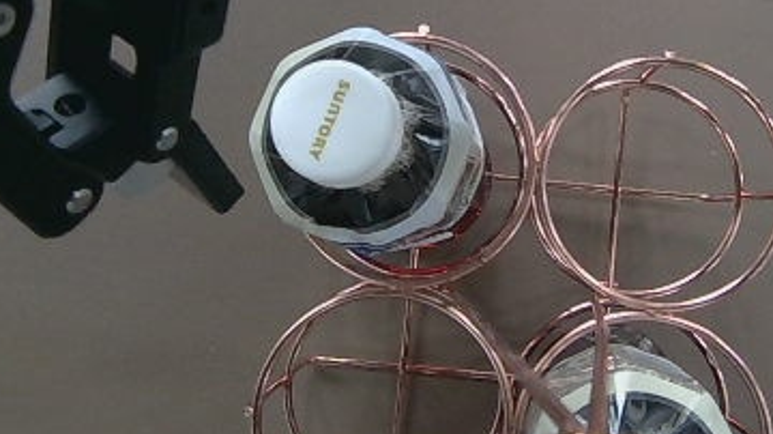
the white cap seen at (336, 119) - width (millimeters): 34
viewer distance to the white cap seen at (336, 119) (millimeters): 253
